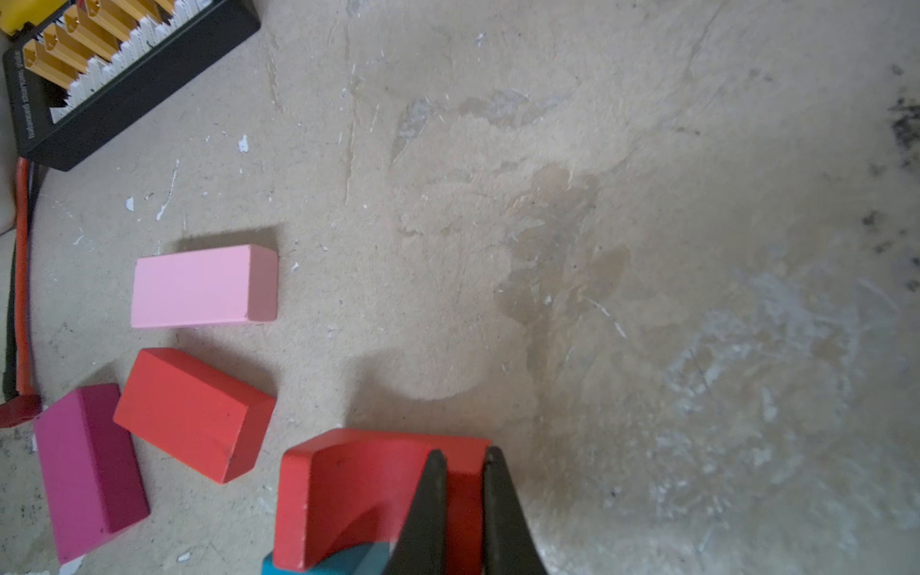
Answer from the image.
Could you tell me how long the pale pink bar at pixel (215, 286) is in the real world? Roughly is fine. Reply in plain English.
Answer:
close to 63 millimeters
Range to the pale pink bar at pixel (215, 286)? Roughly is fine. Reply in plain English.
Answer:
Roughly 131 millimeters from the viewpoint.
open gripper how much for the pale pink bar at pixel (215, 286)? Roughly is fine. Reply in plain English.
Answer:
29 millimeters or so.
